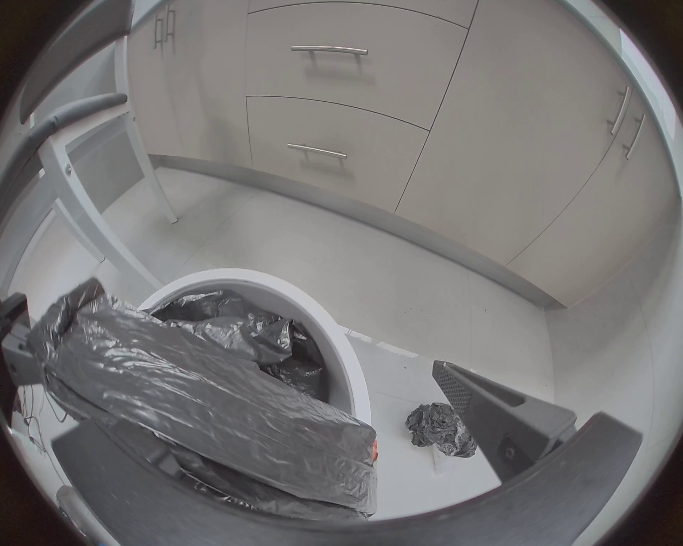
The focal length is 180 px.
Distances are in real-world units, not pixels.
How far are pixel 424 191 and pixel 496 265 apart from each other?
38.4 cm

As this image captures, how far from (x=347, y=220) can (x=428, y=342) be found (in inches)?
16.98

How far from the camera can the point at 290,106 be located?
1.069 feet

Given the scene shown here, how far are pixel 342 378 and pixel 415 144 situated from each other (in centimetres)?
42.2

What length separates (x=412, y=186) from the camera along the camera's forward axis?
393 mm

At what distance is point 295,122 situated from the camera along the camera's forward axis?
1.167 feet

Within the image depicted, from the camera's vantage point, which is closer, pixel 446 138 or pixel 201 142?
pixel 446 138

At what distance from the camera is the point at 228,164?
1.667 ft

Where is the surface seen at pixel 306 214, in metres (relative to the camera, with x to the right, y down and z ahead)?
(-0.116, -0.191, 0.580)

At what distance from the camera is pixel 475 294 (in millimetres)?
513

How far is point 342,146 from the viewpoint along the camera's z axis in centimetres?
37.5

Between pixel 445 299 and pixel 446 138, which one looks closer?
pixel 446 138

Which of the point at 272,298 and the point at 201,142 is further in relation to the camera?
the point at 201,142

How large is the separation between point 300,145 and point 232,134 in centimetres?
24.9

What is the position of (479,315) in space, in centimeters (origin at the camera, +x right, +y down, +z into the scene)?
(41.4, 12.6, 47.0)

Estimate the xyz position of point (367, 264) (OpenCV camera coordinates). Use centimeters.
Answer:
(7.0, -2.4, 50.4)

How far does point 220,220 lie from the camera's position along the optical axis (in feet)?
1.69

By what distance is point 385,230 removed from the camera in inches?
23.38

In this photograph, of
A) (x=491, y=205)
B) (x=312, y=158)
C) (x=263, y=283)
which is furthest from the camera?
(x=312, y=158)

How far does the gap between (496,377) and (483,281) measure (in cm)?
32.3

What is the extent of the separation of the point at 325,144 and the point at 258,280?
0.39 metres

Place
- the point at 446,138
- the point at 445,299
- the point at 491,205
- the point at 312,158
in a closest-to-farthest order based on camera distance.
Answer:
the point at 446,138
the point at 491,205
the point at 312,158
the point at 445,299

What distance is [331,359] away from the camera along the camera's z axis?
14.6cm
